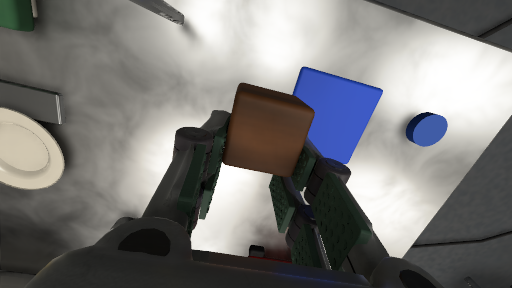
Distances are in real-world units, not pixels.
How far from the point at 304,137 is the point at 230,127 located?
37mm

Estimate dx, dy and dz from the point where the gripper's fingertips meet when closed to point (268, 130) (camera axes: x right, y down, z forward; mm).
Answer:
(8, -20, -30)

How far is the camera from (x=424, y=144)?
243 mm

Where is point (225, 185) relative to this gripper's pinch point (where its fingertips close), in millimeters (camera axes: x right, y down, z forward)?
(-39, 43, 141)

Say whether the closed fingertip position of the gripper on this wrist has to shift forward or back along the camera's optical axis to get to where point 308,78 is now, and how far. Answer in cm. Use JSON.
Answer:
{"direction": "forward", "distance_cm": 8.7}

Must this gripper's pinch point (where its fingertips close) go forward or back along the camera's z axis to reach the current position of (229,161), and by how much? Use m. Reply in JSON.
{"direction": "back", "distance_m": 0.025}

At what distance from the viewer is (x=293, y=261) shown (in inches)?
3.86

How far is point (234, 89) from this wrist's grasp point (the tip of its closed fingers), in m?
0.120

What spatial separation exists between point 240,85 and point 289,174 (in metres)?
0.056

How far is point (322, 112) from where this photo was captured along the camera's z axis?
0.758 ft

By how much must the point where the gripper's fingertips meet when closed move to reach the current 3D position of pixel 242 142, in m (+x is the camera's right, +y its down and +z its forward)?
(-0.005, -0.014, -0.029)

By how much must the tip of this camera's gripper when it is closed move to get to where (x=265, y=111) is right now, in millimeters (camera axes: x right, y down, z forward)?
(7, -29, -34)

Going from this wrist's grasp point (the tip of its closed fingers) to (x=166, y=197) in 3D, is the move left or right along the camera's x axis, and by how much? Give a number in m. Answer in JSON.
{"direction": "left", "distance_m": 0.021}

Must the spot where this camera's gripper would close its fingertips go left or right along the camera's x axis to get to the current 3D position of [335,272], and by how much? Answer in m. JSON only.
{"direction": "right", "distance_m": 0.020}

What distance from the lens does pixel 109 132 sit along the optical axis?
0.235m

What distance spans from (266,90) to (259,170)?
0.152 feet

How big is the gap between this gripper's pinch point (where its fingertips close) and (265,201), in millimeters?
169

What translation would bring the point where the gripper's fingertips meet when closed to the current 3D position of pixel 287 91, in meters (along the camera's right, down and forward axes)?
(0.037, -0.072, 0.096)

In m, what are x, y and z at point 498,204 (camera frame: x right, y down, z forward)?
(1.615, 0.403, 1.332)

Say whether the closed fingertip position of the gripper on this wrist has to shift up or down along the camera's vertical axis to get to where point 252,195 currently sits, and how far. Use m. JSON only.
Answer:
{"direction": "down", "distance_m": 0.058}
